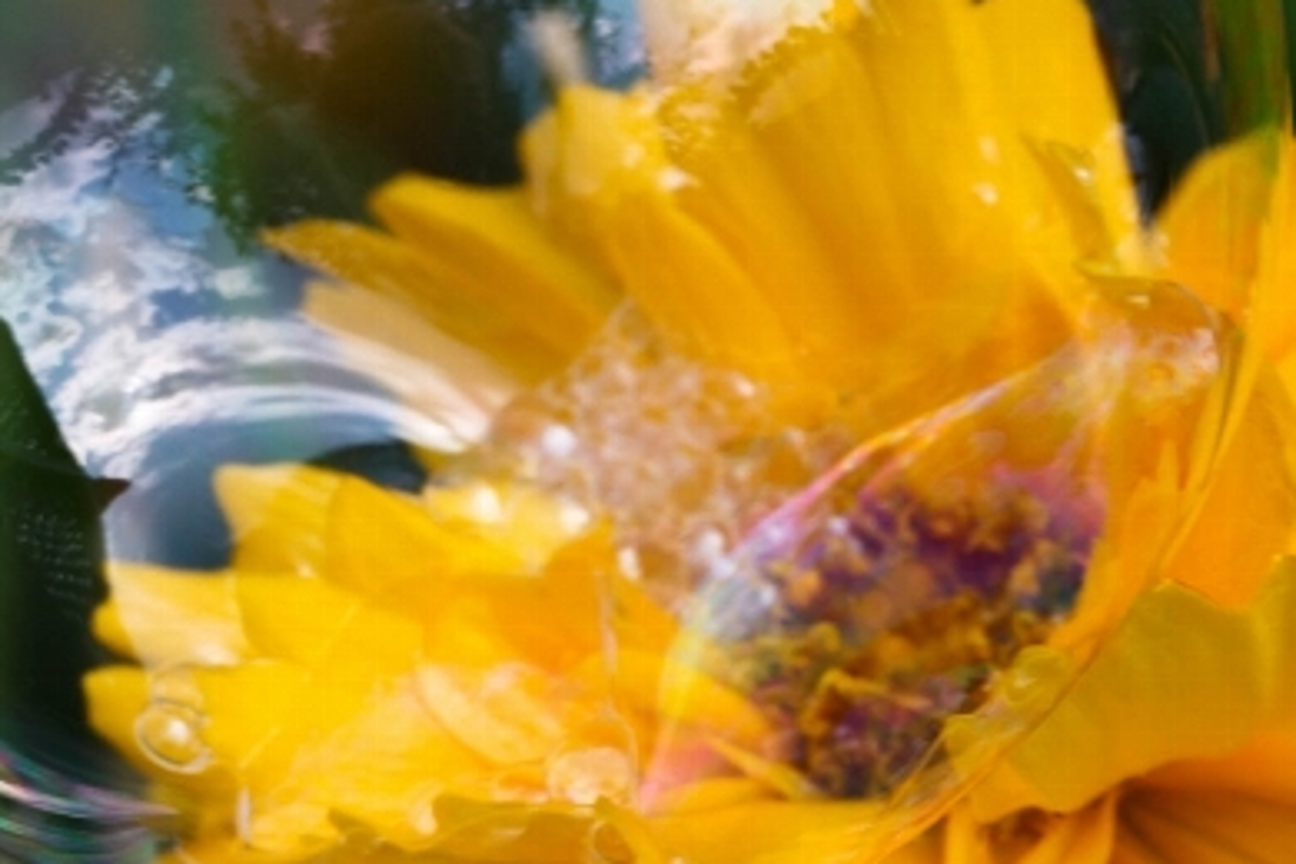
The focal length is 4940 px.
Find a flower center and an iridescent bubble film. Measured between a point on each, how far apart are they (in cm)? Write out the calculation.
Flower center: pixel (908, 586), depth ≈ 15.3 cm
Iridescent bubble film: pixel (387, 101), depth ≈ 14.9 cm
Difference across the image ≈ 2.2 cm
Depth difference = 15.3 − 14.9 = 0.4 cm
Distance = √(difference across the image² + depth difference²) = √(2.2² + 0.4²) = 2.2 cm
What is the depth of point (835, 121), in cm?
15.0
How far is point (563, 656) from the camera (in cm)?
15.0
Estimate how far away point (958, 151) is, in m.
0.150
